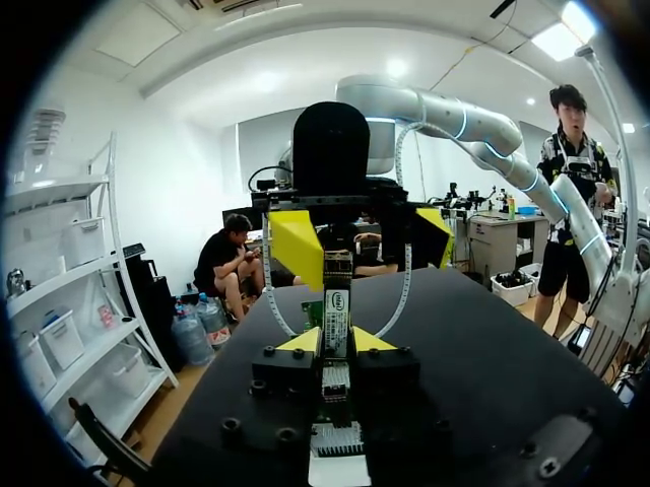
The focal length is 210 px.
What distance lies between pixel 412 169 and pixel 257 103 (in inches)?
95.03

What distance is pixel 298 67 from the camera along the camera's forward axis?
1.81 metres

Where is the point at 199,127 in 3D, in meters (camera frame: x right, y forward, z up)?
(-1.977, 2.278, 1.760)

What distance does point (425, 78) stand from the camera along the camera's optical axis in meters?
2.05

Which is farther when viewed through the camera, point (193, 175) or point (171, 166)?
point (193, 175)

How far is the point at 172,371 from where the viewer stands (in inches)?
41.93

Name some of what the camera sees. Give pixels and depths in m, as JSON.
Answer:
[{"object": "module", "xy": [335, 309], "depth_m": 0.107}]

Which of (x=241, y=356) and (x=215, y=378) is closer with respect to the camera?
(x=215, y=378)

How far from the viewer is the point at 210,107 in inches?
81.95

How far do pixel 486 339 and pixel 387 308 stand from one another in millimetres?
259

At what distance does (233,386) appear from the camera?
0.28 meters

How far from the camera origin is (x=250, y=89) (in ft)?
6.64

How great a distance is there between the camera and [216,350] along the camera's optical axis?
4.767 ft

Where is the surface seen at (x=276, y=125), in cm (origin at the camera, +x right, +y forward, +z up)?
(-87.3, 272.3, 182.9)

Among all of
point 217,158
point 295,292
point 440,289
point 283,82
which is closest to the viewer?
point 440,289

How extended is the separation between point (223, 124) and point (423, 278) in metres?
3.50

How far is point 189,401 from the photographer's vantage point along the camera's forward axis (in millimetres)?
229

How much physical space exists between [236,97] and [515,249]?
12.147 ft
